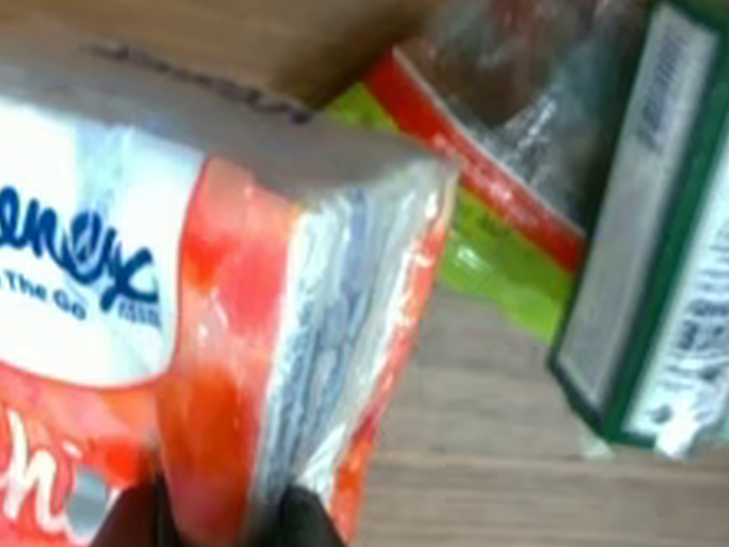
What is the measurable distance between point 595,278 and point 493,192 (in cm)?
2.7

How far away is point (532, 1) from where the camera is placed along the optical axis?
0.207 metres

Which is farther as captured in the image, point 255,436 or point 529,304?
point 529,304

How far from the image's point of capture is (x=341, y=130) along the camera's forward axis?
3.76 inches

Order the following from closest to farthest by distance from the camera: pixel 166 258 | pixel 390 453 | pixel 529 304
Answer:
1. pixel 166 258
2. pixel 529 304
3. pixel 390 453

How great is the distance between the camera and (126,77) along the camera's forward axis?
0.096 meters

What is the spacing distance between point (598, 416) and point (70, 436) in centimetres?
15.2

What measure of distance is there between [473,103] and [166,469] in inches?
5.33

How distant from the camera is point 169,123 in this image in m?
0.086

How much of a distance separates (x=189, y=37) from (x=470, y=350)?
11.1 cm

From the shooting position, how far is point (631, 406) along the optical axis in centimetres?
22.4

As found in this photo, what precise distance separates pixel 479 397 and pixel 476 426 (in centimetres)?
1.0

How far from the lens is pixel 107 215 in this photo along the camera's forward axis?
8.4cm

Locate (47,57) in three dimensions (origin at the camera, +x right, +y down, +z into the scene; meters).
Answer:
(-0.030, -0.020, 0.098)

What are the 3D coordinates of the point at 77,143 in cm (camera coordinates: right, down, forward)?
(-2.3, -1.0, 8.3)

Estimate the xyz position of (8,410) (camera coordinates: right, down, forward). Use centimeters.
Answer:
(-3.3, 1.3, 9.7)

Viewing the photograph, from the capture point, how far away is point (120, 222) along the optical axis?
0.275 ft

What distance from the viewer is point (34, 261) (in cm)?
8.9

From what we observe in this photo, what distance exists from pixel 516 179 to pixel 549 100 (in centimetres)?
1.7

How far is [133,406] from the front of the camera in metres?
0.090

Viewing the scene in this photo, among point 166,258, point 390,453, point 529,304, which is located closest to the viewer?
point 166,258
